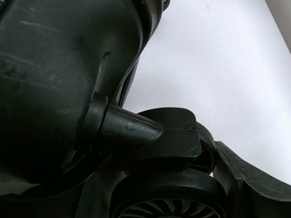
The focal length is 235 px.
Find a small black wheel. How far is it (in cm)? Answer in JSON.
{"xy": [169, 213], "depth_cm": 10.2}
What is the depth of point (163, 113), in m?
0.118
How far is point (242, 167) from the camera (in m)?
0.098
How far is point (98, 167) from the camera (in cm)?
9.8
